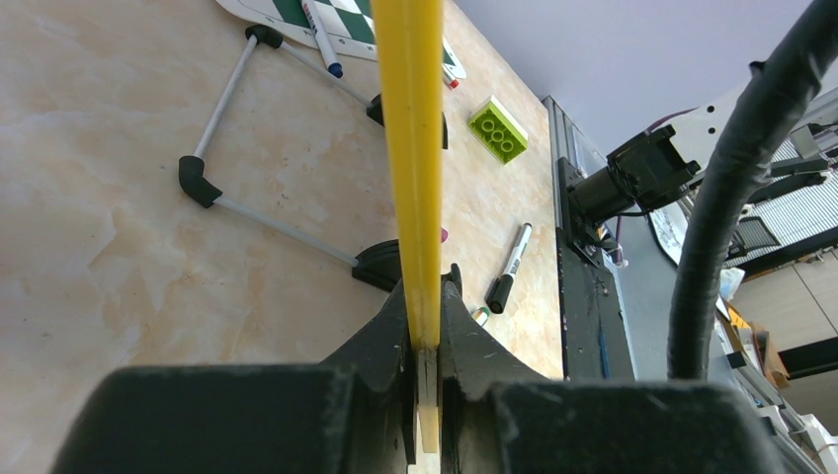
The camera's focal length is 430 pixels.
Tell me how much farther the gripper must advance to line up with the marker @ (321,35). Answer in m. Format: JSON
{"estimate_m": 0.252}
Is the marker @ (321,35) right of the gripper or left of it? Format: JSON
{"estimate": "left"}
